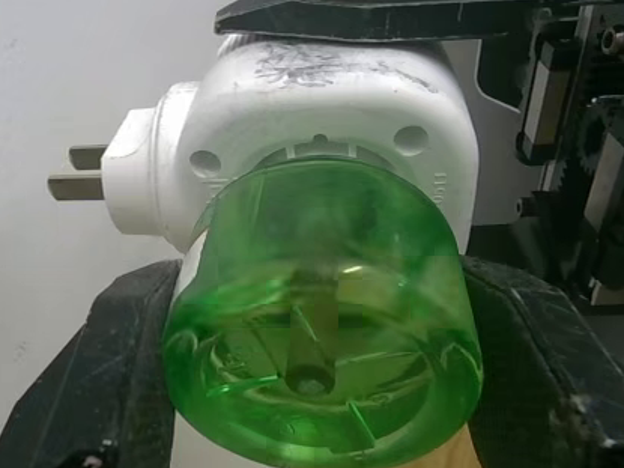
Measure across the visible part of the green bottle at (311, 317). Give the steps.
True size ≈ 3.8 cm
Edge pixels: (164, 338), (466, 297)
Size in pixels = sqrt((466 - 164)^2 + (338 - 297)^2) = 305 px
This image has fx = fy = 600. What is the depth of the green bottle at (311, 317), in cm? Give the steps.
Distance = focal length * true size / size in pixels = 600 * 3.8 / 305 = 7.5 cm
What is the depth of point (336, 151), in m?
0.090
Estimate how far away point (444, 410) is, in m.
0.074
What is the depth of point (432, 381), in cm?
7.3
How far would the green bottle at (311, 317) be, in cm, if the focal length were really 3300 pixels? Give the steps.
Distance = focal length * true size / size in pixels = 3300 * 3.8 / 305 = 41.1 cm
